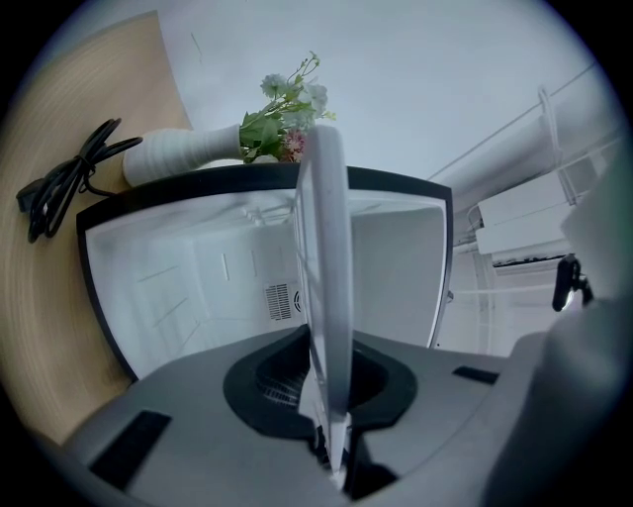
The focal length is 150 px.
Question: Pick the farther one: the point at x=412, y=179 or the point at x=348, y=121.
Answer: The point at x=348, y=121 is farther.

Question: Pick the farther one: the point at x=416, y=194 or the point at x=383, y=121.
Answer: The point at x=383, y=121 is farther.

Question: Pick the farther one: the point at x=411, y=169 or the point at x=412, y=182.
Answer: The point at x=411, y=169 is farther.

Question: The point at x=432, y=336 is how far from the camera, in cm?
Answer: Maybe 17.3 cm.

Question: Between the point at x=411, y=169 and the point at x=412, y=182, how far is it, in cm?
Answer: About 100.8 cm.

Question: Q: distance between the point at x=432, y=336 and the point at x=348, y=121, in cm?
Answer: approx 71.8 cm

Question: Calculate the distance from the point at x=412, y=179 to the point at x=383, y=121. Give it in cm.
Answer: My estimate is 59.6 cm.

